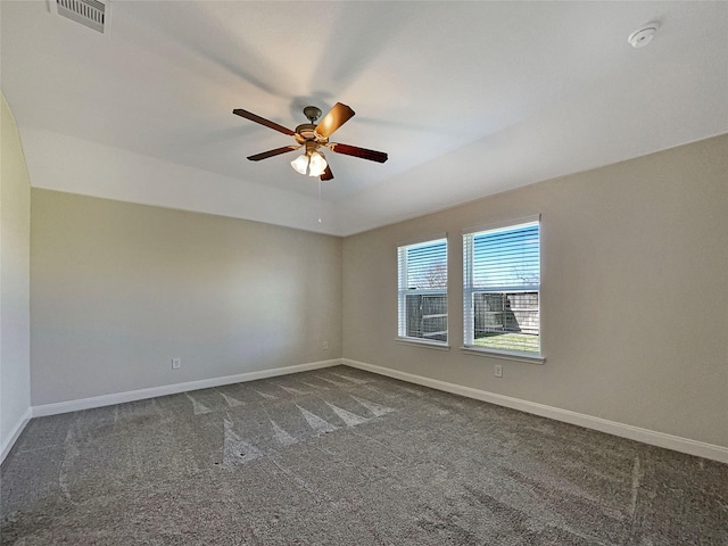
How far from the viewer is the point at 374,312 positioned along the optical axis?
542cm

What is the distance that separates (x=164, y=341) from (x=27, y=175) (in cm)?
220

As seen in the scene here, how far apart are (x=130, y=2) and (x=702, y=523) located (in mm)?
4176

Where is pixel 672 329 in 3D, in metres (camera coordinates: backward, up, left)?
(-2.60, -0.45, -2.45)

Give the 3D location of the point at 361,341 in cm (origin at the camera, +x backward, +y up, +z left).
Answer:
(-564, -118, 5)

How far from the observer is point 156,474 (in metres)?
2.27

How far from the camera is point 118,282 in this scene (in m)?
3.87

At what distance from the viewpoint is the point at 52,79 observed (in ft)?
7.88

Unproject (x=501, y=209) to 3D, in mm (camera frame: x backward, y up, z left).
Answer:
(-3754, 722, -1567)

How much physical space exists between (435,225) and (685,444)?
125 inches

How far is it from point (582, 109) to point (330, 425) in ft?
11.3

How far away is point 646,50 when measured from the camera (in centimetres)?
203

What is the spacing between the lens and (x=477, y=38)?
1986mm

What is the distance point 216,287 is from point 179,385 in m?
1.33

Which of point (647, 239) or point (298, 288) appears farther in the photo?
point (298, 288)

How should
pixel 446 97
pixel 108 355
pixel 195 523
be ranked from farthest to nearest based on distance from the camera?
pixel 108 355, pixel 446 97, pixel 195 523

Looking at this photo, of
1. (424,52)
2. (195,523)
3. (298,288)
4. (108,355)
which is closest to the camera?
(195,523)

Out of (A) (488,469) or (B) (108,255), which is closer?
(A) (488,469)

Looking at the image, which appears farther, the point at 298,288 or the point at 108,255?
the point at 298,288

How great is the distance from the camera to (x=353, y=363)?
5742 mm

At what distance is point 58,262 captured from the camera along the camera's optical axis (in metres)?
3.52

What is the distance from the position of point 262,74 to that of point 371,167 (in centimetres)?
181

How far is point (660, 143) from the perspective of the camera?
2.63 m
